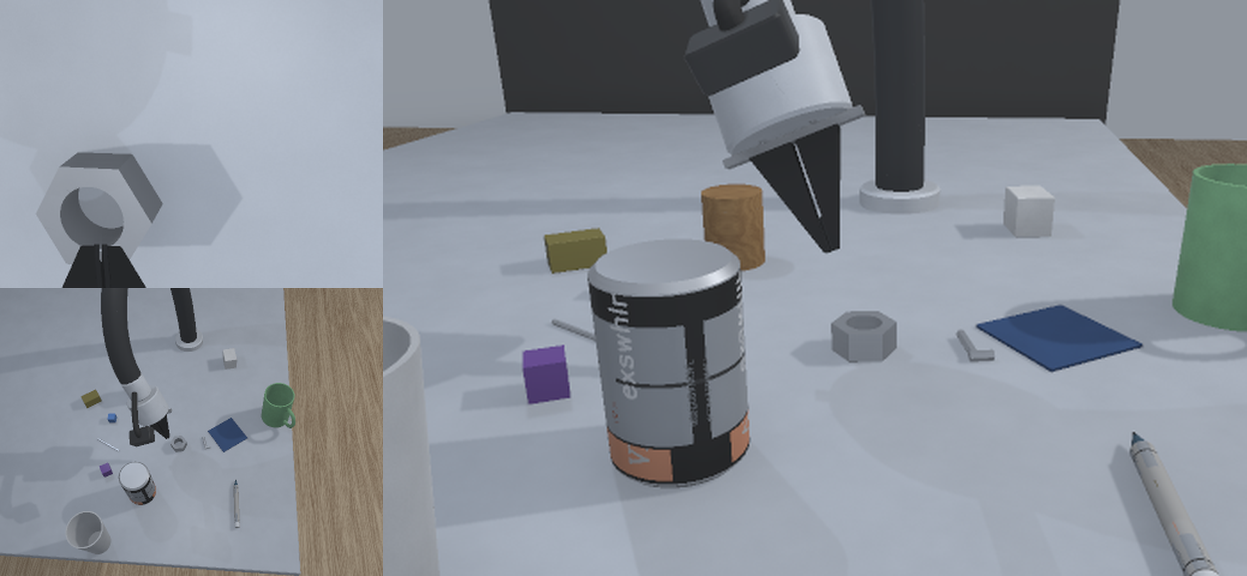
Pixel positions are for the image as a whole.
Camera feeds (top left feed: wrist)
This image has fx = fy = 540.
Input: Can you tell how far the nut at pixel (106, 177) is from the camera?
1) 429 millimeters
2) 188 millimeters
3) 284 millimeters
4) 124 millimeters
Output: 2) 188 millimeters
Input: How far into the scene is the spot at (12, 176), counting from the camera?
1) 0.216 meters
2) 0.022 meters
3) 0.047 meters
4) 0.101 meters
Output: 1) 0.216 meters
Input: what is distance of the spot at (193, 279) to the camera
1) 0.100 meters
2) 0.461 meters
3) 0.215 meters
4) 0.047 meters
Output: 3) 0.215 meters
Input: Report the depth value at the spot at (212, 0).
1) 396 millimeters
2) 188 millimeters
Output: 2) 188 millimeters
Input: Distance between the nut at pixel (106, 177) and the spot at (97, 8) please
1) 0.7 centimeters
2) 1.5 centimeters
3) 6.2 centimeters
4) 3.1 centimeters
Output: 3) 6.2 centimeters
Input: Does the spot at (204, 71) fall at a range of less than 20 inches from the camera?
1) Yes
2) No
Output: 1) Yes
